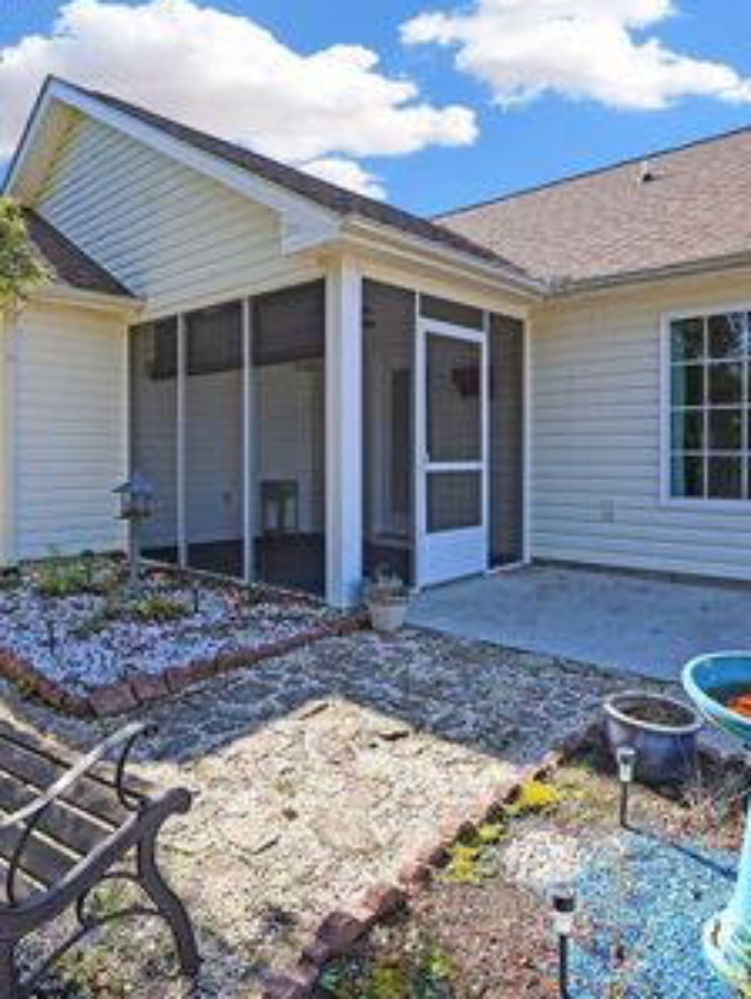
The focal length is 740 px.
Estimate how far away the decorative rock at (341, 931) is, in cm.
222.1
